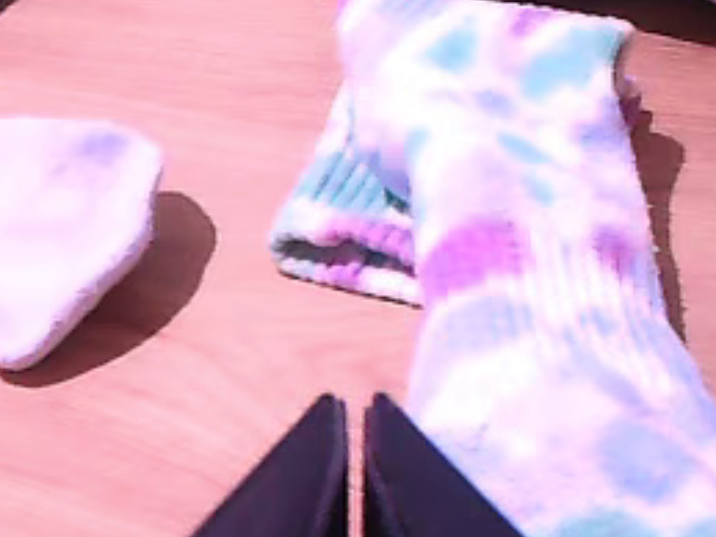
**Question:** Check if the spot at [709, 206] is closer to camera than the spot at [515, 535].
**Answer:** No

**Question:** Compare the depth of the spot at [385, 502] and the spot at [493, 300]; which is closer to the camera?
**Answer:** spot at [385, 502]

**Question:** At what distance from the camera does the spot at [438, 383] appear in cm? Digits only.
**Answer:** 23.3

